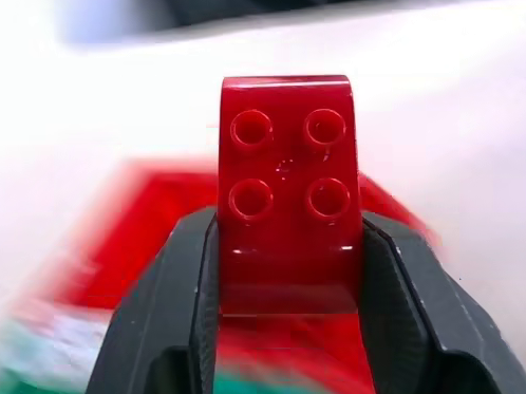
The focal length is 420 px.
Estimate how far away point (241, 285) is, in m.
0.086
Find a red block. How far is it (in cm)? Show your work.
Position in the image: (288, 205)
Endpoints: (287, 78), (291, 313)
Span in the image = √((291 − 287)² + (313 − 78)²) = 235 px
Actual span ≈ 5.1 cm
Distance = focal length × actual span / span in the image = 420 × 5.1 / 235 = 9.1 cm
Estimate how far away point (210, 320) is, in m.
0.070
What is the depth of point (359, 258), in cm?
8.4
